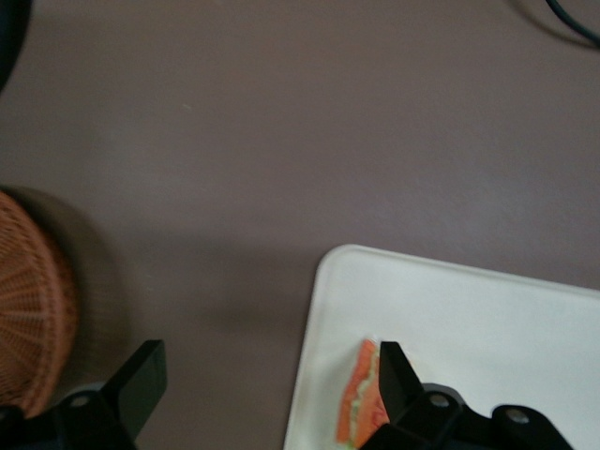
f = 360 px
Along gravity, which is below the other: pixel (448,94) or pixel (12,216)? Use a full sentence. Of pixel (448,94) and pixel (12,216), pixel (448,94) is lower.
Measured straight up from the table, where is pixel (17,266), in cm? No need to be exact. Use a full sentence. Pixel (17,266) is 2 centimeters above the table.
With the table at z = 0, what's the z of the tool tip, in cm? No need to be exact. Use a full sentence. The tool tip's height over the table is 20 centimeters.
